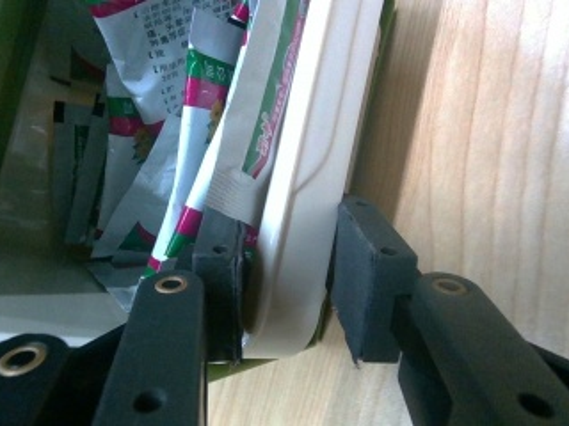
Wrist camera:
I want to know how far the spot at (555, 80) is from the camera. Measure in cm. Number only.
10.8

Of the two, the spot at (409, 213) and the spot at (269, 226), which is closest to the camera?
spot at (269, 226)

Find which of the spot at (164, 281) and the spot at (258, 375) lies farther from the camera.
spot at (258, 375)

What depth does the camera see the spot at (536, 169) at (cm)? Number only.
10.7

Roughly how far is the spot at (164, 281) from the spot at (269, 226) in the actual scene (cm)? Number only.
2.6

